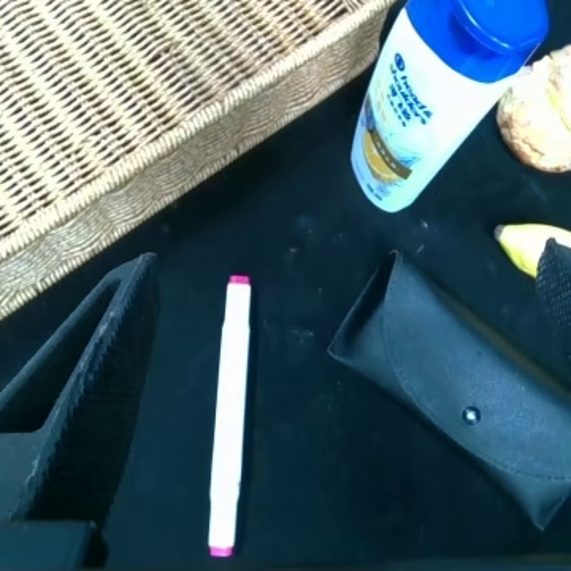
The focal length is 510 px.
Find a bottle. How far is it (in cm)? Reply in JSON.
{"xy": [460, 45], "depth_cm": 18.0}
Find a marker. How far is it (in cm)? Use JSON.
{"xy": [230, 402], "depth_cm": 28.9}
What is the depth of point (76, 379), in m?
0.080
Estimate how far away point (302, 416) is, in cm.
29.8
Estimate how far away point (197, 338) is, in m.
0.302
